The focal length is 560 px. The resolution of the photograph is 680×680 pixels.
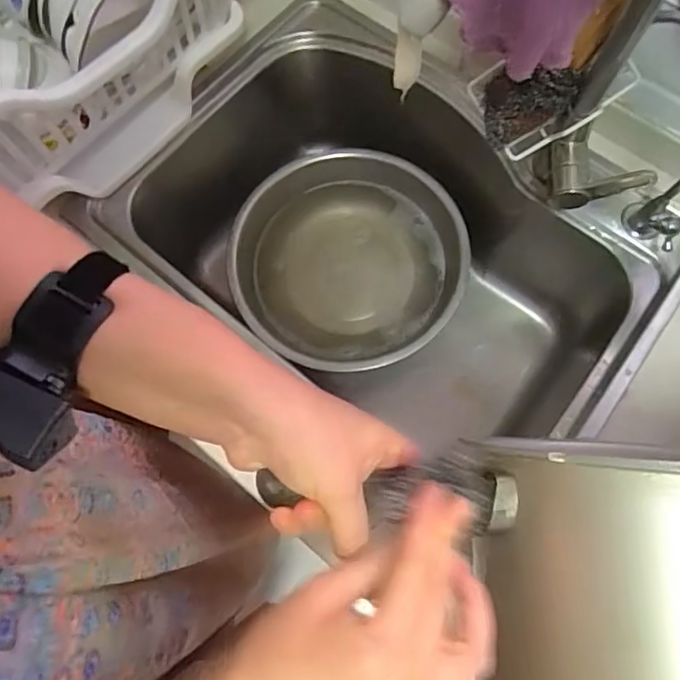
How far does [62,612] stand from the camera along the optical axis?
38.2cm

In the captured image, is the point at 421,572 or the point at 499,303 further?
the point at 499,303

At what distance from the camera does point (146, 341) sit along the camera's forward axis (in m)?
0.288

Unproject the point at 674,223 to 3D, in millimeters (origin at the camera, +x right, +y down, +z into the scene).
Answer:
(332, -118, 529)

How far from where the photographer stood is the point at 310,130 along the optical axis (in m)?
0.784

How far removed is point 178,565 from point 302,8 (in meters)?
0.647

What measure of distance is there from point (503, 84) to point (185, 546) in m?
0.517

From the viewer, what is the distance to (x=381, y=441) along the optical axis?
0.326 m

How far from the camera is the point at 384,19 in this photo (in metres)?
0.670

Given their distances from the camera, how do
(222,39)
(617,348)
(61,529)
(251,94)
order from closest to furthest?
(61,529) < (617,348) < (222,39) < (251,94)

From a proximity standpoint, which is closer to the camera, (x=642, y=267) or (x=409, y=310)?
(x=642, y=267)

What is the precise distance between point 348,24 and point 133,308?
566 mm

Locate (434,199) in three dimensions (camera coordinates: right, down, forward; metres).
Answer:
(0.133, -0.202, 0.760)

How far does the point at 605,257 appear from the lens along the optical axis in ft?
1.972

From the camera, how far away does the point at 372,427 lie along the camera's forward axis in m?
0.323

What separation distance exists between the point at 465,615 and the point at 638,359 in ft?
1.153

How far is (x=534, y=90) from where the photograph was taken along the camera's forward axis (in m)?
0.478

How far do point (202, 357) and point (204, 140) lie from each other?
0.619 m

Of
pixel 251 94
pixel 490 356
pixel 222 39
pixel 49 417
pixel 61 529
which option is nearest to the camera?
pixel 49 417

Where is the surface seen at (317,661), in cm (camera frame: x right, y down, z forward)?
(-0.9, 14.2, 27.5)

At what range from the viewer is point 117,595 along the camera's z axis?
44.0 centimetres

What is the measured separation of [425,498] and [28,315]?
0.727ft

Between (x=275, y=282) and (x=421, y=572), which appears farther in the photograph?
(x=275, y=282)
